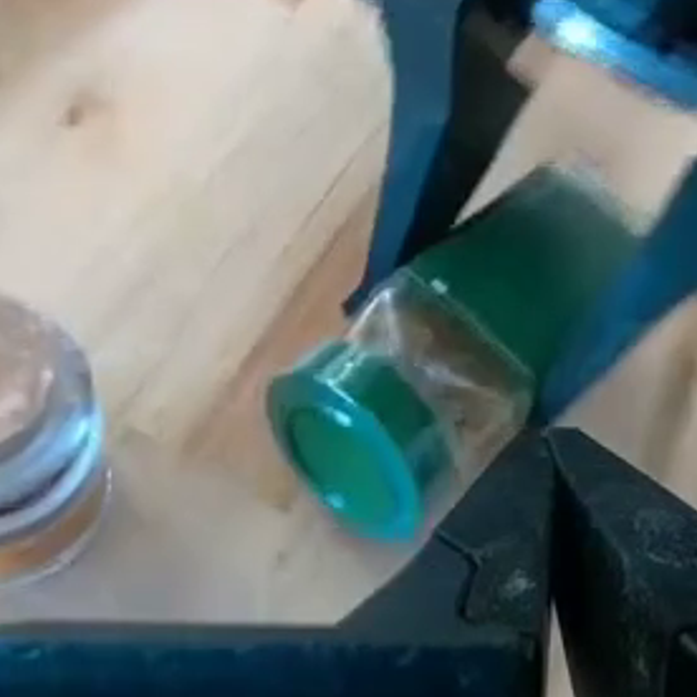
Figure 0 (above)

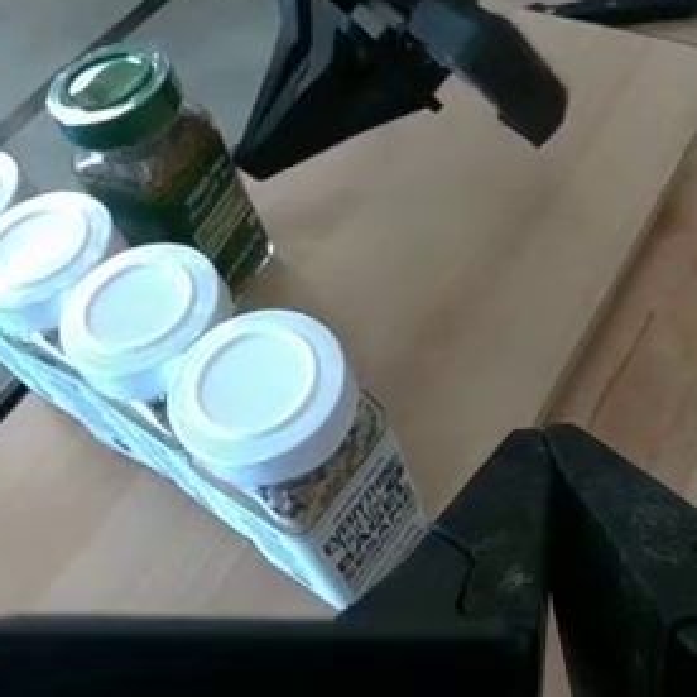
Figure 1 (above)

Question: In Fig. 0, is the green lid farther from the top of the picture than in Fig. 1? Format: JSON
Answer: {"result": "yes"}

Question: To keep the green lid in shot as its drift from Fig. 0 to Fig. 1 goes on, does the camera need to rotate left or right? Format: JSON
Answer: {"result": "left"}

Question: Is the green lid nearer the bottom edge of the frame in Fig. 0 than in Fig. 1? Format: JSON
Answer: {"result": "yes"}

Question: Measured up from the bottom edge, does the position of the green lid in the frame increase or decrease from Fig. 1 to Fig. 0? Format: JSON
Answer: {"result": "decrease"}

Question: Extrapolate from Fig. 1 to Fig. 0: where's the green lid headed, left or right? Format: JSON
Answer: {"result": "right"}

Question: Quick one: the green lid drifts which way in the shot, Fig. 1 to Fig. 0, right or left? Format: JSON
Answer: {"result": "right"}

